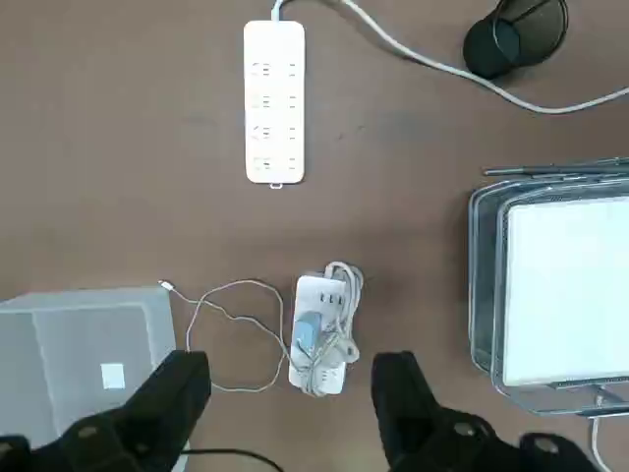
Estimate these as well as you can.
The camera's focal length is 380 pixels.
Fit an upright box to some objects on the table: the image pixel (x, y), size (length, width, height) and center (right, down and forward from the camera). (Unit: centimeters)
1. white power strip: [322, 345]; [20.1, 9.8, 8.3]; [1.5, 14.3, 56.5] cm

